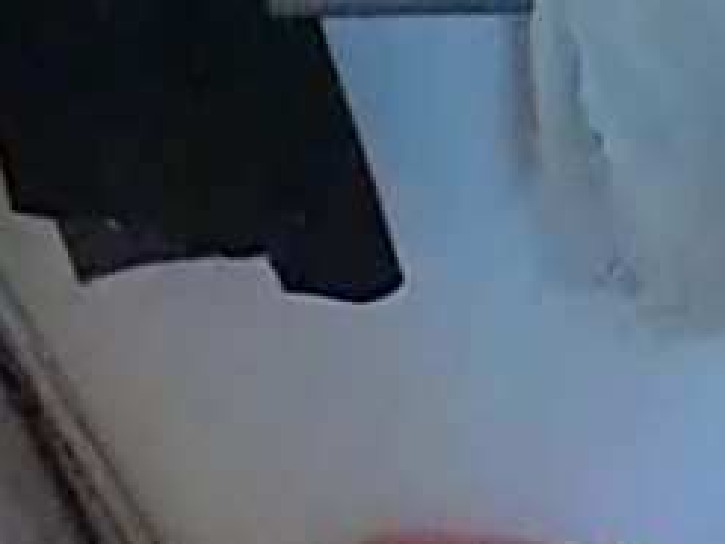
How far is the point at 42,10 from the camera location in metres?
0.86

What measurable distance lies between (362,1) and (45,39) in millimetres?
151

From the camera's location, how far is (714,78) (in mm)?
777

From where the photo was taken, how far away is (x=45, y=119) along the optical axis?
0.91m

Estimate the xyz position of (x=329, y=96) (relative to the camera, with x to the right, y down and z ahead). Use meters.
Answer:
(-0.015, -0.084, 0.886)

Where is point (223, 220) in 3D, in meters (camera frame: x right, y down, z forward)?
(-0.069, -0.026, 0.937)

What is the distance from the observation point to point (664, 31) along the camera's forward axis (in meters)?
0.77

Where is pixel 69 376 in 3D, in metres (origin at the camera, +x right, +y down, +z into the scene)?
(-0.173, 0.062, 1.131)

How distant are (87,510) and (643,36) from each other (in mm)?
588

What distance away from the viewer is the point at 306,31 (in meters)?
0.86

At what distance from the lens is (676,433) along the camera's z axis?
1.03 meters

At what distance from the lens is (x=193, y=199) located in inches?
36.69

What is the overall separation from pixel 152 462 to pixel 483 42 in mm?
471

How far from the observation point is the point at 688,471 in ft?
3.50

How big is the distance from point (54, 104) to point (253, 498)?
375 millimetres

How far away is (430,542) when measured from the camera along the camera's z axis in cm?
119.9

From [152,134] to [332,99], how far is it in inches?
3.53

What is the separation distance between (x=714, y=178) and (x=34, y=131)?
1.089ft
